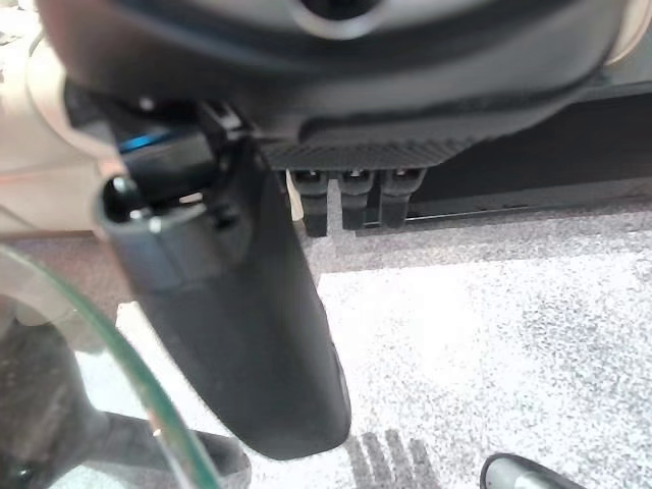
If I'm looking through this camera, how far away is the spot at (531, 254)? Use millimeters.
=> 454 millimeters.
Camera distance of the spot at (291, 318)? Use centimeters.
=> 7.2 centimeters.
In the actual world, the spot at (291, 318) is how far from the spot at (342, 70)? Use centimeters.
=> 5.1 centimeters.
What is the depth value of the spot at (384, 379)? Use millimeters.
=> 410 millimeters.
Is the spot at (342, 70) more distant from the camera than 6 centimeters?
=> Nope.
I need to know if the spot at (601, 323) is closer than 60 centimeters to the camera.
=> Yep.
